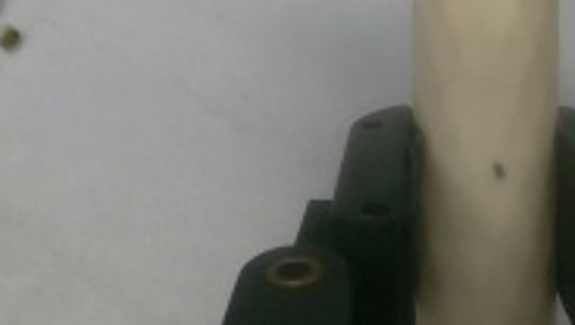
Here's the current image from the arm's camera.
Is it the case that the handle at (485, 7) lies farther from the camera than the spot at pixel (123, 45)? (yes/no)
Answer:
No.
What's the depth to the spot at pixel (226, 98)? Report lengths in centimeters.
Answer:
16.4 centimeters.
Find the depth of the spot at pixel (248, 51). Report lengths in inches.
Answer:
6.6 inches.
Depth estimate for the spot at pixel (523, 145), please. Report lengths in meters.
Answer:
0.087 meters.
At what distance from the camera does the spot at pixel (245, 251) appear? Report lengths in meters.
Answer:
0.147 meters.
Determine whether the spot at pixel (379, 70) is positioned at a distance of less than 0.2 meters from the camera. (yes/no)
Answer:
Yes.
